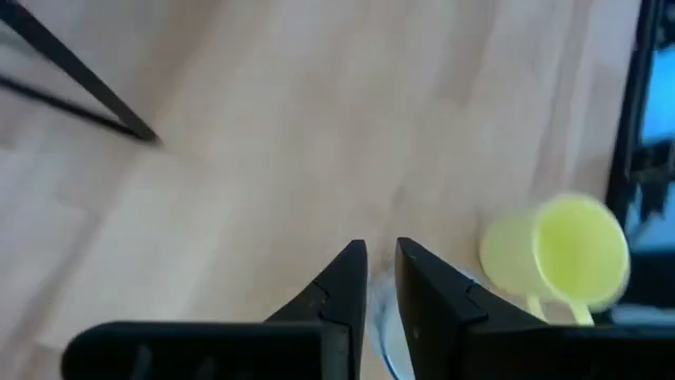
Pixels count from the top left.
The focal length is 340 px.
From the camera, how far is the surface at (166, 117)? roughly 317 mm
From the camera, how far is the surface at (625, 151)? roughly 391 mm
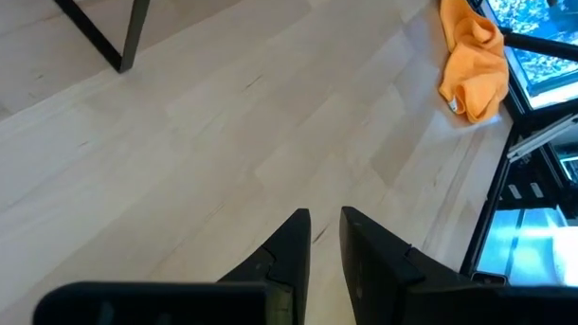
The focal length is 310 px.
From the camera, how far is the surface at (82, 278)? roughly 207 mm
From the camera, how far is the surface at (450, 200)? roughly 475 mm
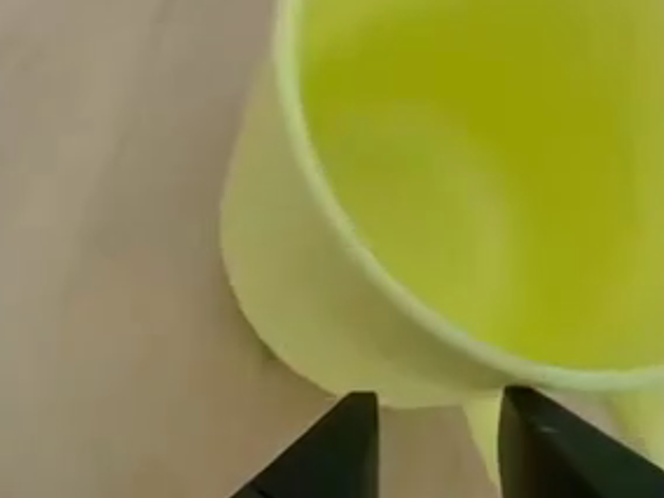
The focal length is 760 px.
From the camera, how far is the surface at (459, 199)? roughly 188 mm
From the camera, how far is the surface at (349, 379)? roughly 146 mm
